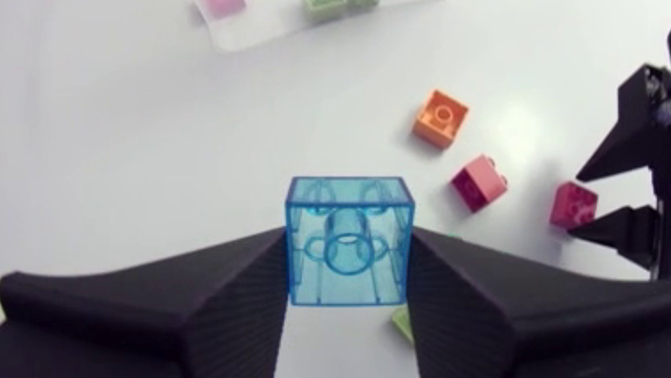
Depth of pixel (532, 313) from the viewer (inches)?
1.7 inches
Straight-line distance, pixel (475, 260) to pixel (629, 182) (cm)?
32.5 centimetres
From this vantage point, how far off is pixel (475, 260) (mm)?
72 millimetres
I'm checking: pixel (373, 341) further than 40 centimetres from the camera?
No
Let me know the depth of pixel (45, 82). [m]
0.302 metres
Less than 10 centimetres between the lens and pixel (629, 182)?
No
